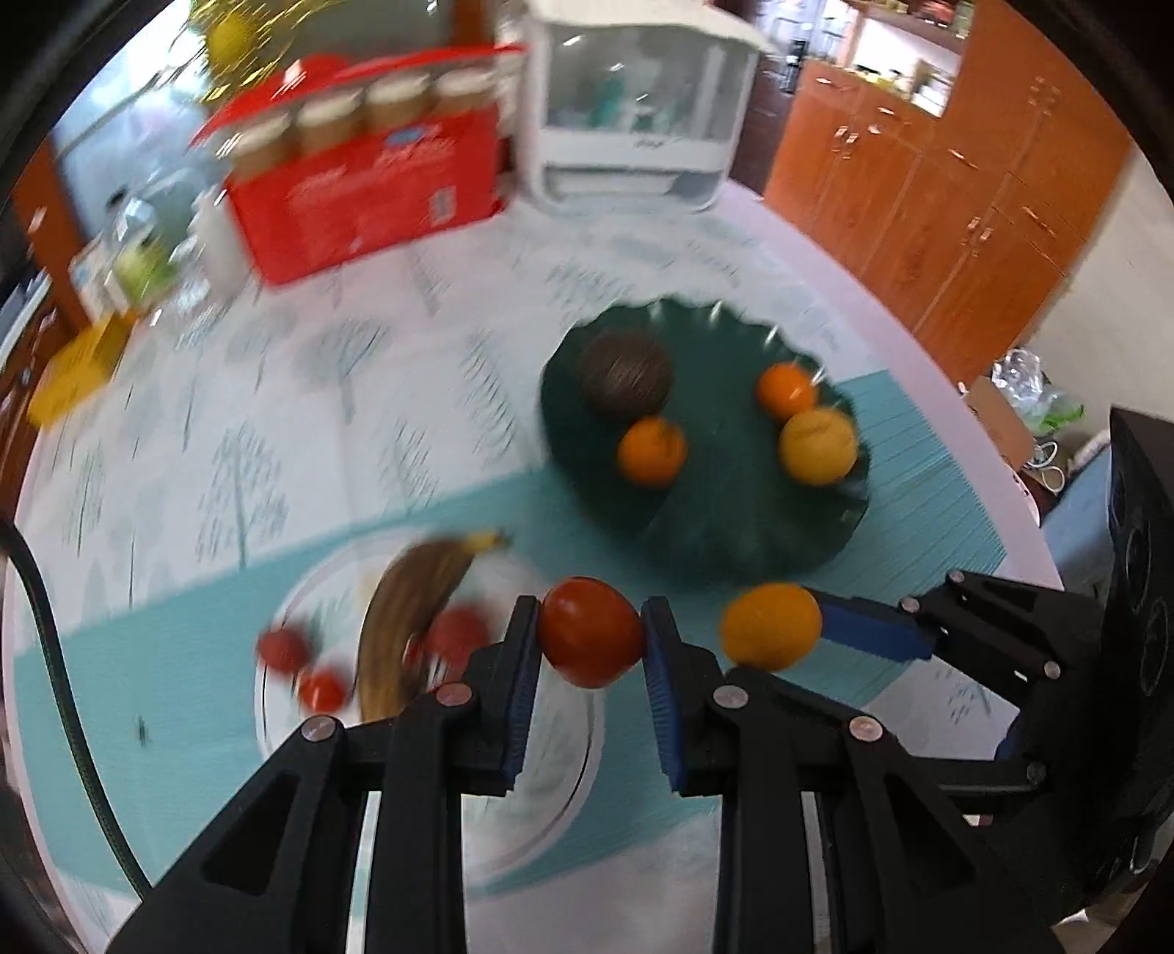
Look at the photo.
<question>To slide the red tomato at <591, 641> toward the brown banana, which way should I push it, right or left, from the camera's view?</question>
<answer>left</answer>
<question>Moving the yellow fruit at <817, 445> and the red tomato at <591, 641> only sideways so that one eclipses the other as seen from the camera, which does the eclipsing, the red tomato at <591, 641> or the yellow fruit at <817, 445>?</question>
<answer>the red tomato</answer>
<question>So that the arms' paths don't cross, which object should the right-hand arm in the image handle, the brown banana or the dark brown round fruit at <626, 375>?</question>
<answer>the dark brown round fruit</answer>
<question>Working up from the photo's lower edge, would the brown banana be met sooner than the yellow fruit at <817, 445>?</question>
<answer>yes</answer>
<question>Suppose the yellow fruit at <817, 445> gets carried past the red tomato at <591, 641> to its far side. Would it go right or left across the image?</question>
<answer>left</answer>
